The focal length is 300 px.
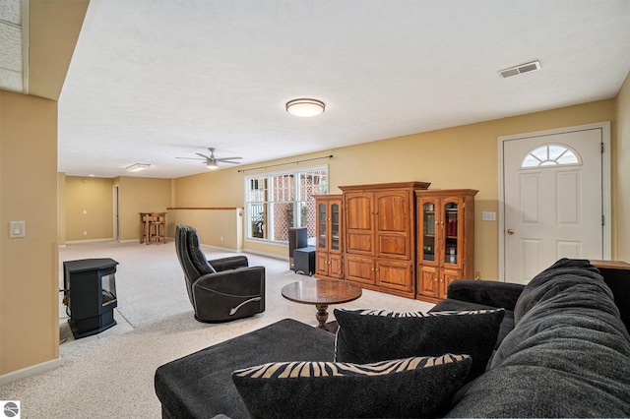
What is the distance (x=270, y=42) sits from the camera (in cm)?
207

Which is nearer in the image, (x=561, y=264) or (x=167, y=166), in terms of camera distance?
(x=561, y=264)

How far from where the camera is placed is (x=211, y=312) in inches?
127

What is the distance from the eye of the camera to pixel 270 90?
294cm

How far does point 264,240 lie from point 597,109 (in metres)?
6.58

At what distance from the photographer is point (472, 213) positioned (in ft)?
13.4

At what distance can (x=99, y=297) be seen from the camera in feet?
10.1

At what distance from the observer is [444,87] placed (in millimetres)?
2857

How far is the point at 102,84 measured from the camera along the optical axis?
9.05ft

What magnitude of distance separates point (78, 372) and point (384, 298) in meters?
3.40

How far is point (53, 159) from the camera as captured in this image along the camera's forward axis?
2.41 m

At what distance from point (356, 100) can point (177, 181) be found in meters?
9.99

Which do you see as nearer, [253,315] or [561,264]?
[561,264]

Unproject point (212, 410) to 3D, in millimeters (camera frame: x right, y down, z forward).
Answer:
(-397, 778, 1146)

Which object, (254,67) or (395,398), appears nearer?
(395,398)

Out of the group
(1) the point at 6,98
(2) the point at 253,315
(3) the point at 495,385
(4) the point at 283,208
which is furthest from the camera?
(4) the point at 283,208

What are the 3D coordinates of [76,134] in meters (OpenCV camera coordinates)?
(-3.72, -1.17, 4.62)

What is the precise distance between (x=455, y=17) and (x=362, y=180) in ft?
12.1

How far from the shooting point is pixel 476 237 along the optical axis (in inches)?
164

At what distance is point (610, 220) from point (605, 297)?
3.00 meters

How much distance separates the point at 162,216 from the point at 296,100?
346 inches

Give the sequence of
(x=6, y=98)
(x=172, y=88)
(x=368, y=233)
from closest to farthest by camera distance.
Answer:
(x=6, y=98), (x=172, y=88), (x=368, y=233)

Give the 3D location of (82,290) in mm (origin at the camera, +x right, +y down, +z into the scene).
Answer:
(-2349, 819, 2992)
